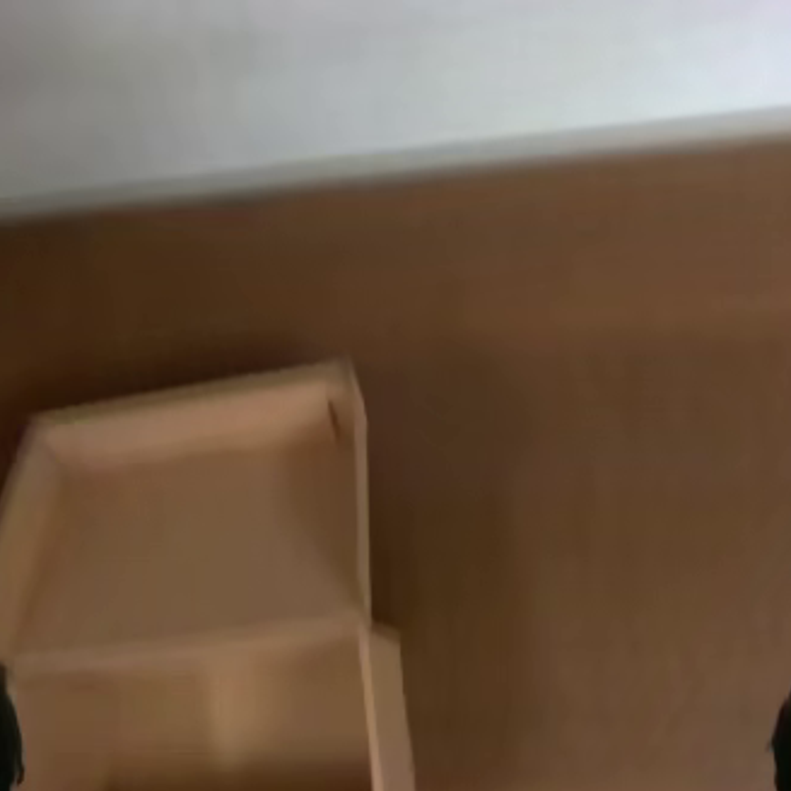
In the photo, the cardboard box @ (170, 611) is found to the left of the gripper.
Depth-wise, along the approach, the cardboard box @ (170, 611) lies in front of the fingers by 27 centimeters.
